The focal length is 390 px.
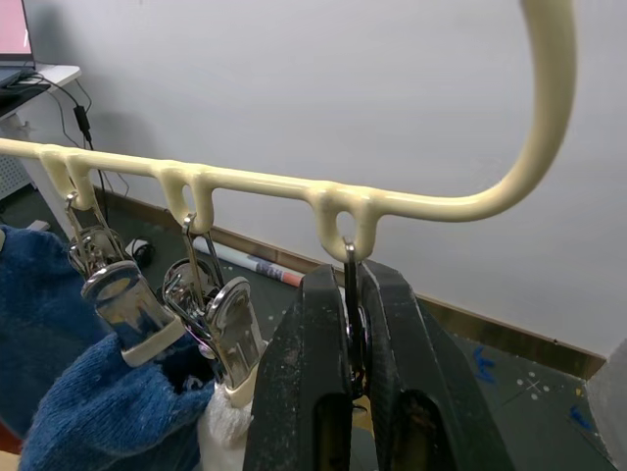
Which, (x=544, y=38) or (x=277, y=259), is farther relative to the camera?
(x=277, y=259)

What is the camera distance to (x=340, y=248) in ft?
0.307

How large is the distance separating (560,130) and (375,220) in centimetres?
4.1

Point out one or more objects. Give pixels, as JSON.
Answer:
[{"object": "end clip", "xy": [350, 323]}]

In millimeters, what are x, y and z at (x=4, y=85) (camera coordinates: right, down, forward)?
(-748, -351, 905)

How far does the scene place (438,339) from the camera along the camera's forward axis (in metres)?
0.069

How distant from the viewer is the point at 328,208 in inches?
3.50

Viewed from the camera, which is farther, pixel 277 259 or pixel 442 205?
pixel 277 259

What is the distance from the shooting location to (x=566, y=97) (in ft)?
0.244

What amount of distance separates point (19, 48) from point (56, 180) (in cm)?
111.7

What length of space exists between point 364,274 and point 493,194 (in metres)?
0.033

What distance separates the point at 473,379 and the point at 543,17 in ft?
0.218

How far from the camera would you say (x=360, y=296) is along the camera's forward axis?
0.296 feet

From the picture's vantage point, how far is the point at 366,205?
86 mm

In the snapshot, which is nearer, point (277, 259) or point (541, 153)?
point (541, 153)

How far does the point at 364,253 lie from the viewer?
93 millimetres

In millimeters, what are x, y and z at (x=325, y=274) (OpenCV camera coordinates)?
(2, 9, 88)

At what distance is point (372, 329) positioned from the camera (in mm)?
78
